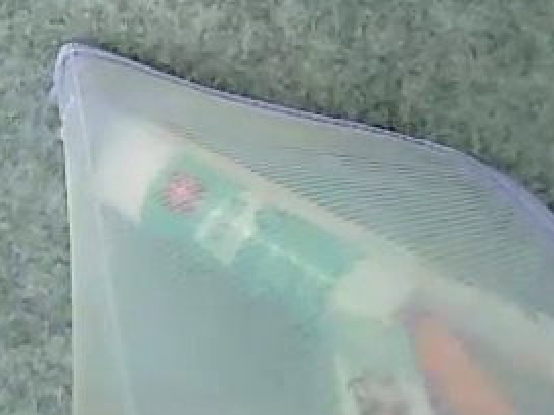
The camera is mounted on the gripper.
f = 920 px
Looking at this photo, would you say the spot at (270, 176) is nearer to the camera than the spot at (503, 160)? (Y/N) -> Y
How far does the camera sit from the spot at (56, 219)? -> 255 mm
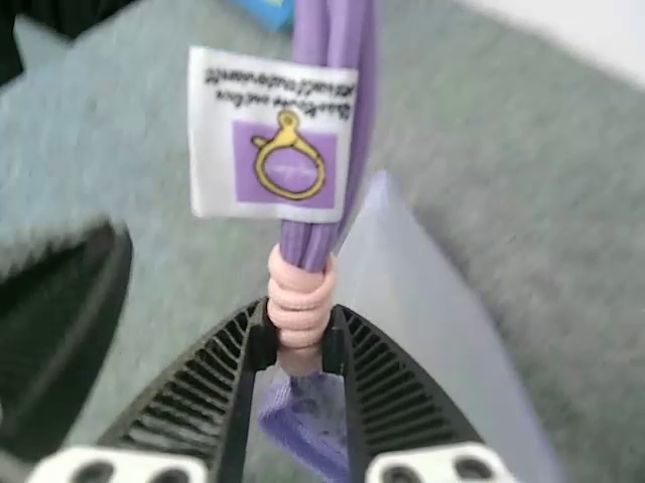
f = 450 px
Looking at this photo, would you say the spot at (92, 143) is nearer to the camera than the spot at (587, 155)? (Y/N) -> N
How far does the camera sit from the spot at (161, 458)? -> 71 mm
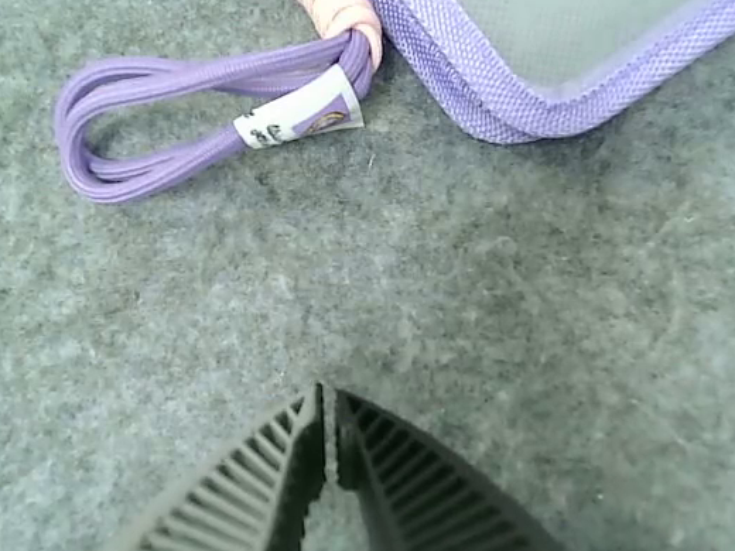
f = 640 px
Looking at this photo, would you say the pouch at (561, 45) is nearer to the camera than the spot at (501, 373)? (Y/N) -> N
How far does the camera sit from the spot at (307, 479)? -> 114 mm
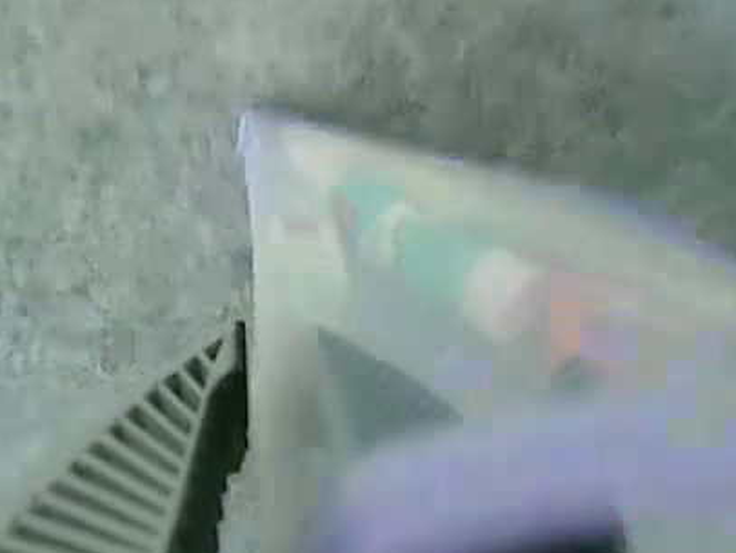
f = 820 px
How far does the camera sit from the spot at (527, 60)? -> 280 mm
